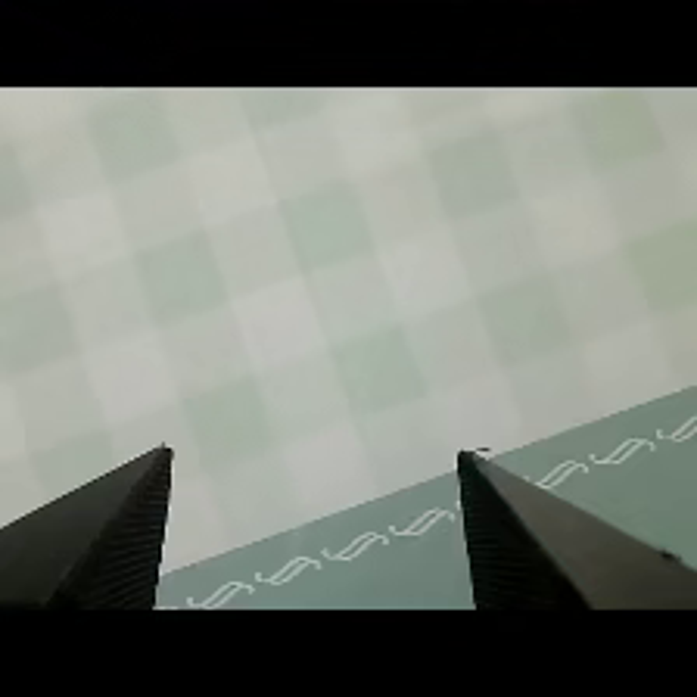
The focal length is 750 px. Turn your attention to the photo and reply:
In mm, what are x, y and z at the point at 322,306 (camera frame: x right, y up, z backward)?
(-1, 26, -365)

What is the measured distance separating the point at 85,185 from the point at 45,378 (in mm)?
97

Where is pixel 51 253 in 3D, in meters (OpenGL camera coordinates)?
(-0.134, 0.052, -0.366)

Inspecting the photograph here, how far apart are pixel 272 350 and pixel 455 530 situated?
124 millimetres

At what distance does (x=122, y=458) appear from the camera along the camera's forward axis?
1.177ft

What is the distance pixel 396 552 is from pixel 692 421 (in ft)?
0.513

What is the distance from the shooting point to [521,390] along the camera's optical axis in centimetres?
36.2

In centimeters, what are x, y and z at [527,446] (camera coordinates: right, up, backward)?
(9.8, -4.2, -36.0)

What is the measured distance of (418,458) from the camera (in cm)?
36.0

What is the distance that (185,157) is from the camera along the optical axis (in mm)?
370

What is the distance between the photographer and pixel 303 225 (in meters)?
0.367

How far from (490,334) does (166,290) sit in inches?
6.26

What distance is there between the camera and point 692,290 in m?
0.365

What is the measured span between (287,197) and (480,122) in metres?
0.103

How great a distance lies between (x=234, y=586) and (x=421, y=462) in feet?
0.350

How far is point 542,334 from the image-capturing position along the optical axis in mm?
364

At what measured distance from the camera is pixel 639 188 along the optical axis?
368 mm

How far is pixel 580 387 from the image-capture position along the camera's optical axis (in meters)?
0.362
